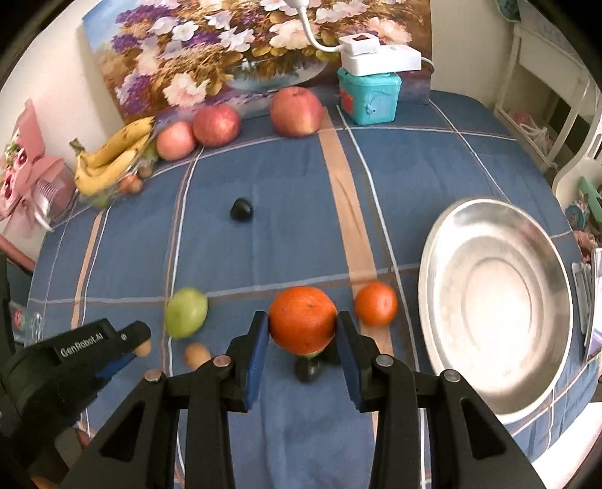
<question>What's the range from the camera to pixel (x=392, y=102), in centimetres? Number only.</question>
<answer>26.8</answer>
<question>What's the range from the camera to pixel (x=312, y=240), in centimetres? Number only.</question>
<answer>23.2</answer>
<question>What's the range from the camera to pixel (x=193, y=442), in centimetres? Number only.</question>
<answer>4.0</answer>
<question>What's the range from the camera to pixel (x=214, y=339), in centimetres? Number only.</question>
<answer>20.5</answer>
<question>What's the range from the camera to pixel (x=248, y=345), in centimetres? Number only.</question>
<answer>8.9</answer>
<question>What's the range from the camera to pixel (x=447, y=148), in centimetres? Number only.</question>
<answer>26.6</answer>
